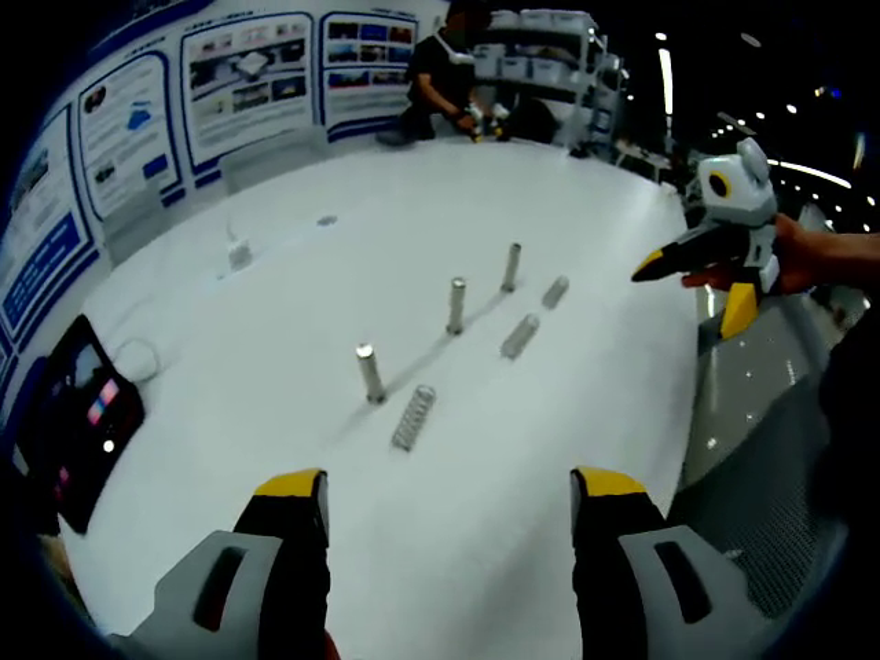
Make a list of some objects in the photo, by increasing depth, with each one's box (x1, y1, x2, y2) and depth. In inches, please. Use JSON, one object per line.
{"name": "silver metal rod", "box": [356, 344, 386, 404], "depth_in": 8.2}
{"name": "metal spring", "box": [392, 385, 436, 451], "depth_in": 8.3}
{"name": "silver metal rod", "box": [447, 278, 466, 336], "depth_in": 9.3}
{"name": "silver metal rod", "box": [500, 315, 539, 360], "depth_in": 10.5}
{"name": "silver metal rod", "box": [500, 242, 521, 293], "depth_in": 12.4}
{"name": "silver metal rod", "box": [542, 276, 569, 309], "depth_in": 12.4}

